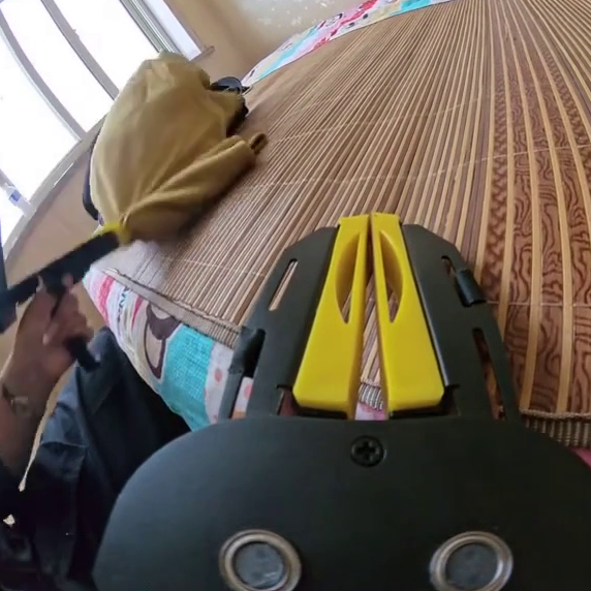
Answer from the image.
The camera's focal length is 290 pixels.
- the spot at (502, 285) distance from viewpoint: 11.8 centimeters.
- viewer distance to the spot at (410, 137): 22.0 centimeters.
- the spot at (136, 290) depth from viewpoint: 40.2 centimeters.
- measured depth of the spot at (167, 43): 150.7 centimeters.
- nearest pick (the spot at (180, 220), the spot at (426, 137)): The spot at (426, 137).
